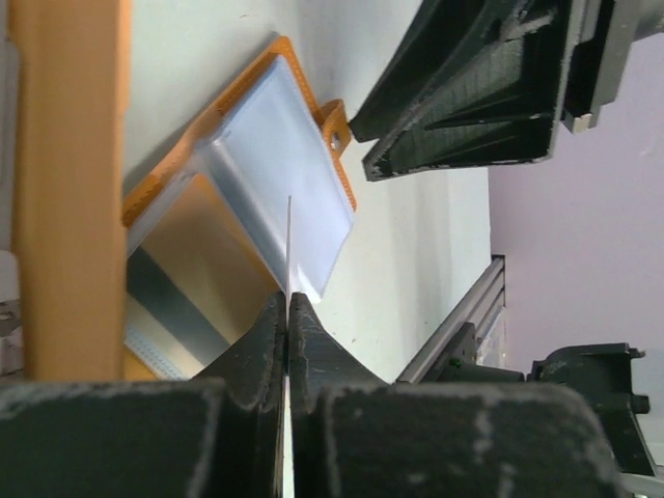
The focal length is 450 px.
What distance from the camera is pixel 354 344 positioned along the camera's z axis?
0.907ft

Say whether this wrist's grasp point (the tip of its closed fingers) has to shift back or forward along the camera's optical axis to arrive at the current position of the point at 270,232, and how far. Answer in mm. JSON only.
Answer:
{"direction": "forward", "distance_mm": 37}

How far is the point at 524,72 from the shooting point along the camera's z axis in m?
0.188

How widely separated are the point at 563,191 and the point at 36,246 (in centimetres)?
63.3

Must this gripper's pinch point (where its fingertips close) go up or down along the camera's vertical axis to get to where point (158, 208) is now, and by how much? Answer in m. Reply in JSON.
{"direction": "up", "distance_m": 0.032}

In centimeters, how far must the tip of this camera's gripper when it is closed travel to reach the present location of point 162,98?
8.3

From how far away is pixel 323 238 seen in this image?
0.713 ft

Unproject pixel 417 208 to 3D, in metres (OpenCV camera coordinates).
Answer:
(0.068, -0.033, 0.367)

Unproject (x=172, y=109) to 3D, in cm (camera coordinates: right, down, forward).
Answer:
(-5.7, -4.9, 15.3)

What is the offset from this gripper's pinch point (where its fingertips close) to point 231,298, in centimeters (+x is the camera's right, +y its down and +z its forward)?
(-2.3, 0.0, 1.7)

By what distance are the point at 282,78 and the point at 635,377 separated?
31.5 centimetres

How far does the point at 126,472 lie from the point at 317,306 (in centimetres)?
21.1

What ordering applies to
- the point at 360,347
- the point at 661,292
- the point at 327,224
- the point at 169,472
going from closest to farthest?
the point at 169,472 < the point at 327,224 < the point at 360,347 < the point at 661,292

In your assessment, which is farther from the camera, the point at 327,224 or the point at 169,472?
the point at 327,224

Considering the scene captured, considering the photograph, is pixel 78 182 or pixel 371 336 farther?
pixel 371 336

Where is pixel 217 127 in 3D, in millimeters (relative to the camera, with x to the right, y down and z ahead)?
(-43, -46, 163)

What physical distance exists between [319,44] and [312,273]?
123mm

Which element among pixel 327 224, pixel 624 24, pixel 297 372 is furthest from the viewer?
pixel 327 224

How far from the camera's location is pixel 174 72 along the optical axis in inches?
6.05

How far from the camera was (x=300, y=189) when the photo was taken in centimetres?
19.9

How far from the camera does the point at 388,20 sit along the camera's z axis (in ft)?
1.021

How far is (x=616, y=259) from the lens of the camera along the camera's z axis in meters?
0.600

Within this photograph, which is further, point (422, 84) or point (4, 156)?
point (422, 84)

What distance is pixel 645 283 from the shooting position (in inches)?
23.27

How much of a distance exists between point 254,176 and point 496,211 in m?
0.551

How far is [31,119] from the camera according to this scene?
10.4 centimetres

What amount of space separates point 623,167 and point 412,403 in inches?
25.47
